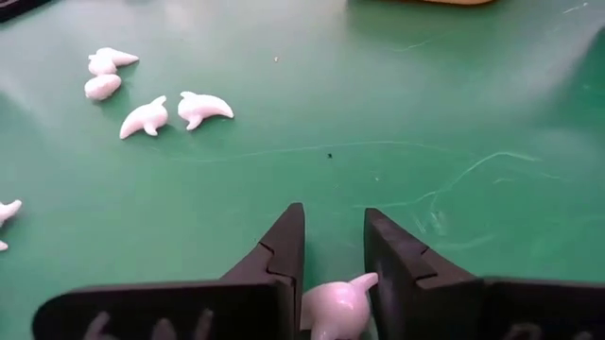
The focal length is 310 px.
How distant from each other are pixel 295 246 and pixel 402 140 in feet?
0.23

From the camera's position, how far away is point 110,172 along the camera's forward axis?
12.9 cm

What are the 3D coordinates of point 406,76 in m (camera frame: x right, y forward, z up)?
(0.048, 0.145, 0.045)

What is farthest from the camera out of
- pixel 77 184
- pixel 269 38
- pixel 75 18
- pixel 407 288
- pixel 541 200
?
pixel 75 18

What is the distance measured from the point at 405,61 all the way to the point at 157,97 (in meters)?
0.12

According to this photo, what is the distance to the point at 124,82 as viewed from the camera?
0.549 feet

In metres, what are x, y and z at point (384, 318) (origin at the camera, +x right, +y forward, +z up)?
(0.022, 0.084, -0.040)

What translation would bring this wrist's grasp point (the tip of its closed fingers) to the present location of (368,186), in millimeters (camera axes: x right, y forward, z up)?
(12, 4, 13)

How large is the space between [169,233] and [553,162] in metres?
0.14

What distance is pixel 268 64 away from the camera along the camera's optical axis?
161 mm

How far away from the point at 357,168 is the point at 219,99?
71 mm

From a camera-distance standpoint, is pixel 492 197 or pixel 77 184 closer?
pixel 492 197

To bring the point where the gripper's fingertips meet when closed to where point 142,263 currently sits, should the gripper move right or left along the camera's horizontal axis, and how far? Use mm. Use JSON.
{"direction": "left", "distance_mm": 67}

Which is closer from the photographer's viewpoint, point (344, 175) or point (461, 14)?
point (344, 175)

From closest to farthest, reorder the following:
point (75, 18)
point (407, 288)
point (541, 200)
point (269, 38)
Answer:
point (407, 288)
point (541, 200)
point (269, 38)
point (75, 18)

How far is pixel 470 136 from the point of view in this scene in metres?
0.12

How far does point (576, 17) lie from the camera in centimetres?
15.6

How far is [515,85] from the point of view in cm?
13.3

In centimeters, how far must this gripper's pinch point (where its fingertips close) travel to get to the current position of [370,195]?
1.6

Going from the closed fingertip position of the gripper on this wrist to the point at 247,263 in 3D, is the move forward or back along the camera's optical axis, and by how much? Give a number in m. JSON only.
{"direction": "back", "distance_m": 0.042}

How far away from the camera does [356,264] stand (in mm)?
99

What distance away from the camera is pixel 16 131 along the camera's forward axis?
0.504 feet

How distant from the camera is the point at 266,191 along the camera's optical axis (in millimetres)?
117

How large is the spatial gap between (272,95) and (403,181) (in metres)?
0.07

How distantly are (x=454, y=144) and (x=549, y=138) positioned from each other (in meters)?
0.04

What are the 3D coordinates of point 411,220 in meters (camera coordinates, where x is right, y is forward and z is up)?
(0.036, 0.104, -0.017)

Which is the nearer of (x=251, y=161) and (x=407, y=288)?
(x=407, y=288)
